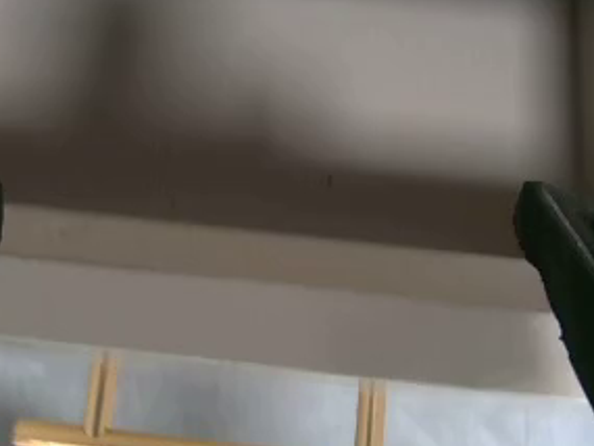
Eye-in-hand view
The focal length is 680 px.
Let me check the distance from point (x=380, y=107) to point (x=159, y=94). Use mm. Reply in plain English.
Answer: Point (x=380, y=107) and point (x=159, y=94) are 102 mm apart.
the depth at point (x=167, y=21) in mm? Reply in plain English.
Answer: As far as I can tell, point (x=167, y=21) is 313 mm from the camera.
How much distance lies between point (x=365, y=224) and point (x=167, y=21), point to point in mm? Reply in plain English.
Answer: The real-world distance between point (x=365, y=224) and point (x=167, y=21) is approximately 131 mm.
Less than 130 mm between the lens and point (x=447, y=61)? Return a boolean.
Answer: False
